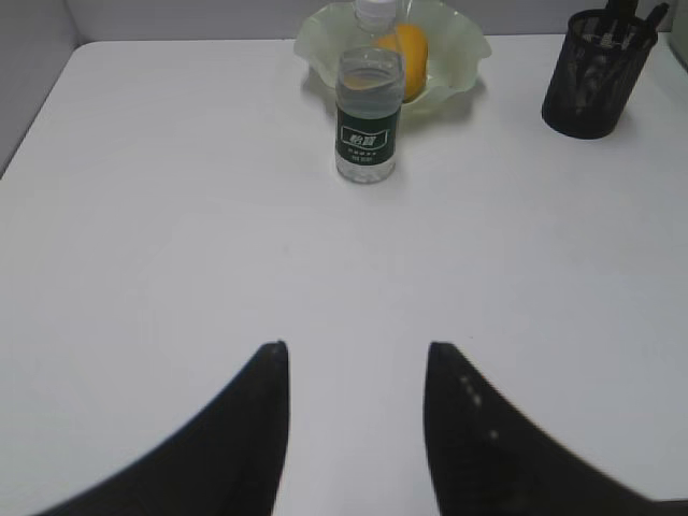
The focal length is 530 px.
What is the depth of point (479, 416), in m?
0.09
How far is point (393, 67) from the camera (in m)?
0.43
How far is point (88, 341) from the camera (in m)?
0.39
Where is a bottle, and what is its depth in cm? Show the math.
Location: (371, 83)
Edges: (336, 91), (403, 92)
Size in the image = √((403 - 336)² + (92 - 91)²) = 67 px
True size ≈ 5.6 cm
Depth = focal length · true size / size in the image = 530 · 5.6 / 67 = 44.3 cm
